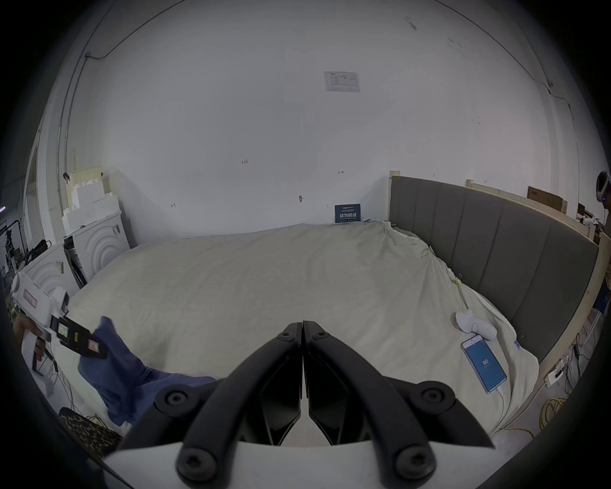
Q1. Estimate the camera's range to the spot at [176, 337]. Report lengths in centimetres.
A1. 37 centimetres.

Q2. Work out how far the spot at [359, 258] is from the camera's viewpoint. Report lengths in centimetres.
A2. 69 centimetres.

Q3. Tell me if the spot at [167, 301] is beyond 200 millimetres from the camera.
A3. Yes.

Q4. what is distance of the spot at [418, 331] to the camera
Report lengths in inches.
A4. 14 inches.

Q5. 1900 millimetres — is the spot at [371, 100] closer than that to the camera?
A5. Yes.

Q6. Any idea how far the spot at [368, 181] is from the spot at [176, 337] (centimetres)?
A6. 127 centimetres.

